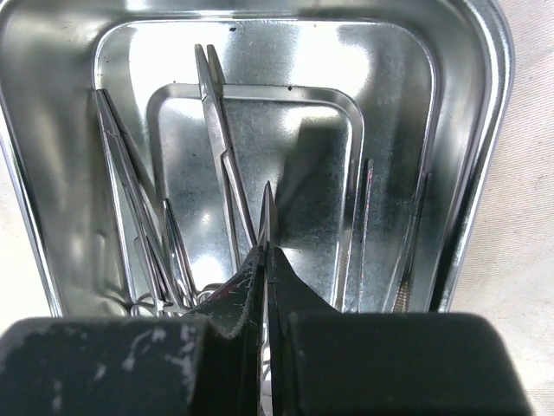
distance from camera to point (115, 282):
0.190 metres.
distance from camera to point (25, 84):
0.123 metres.
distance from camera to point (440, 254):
0.103 metres.
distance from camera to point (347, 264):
0.155 metres.
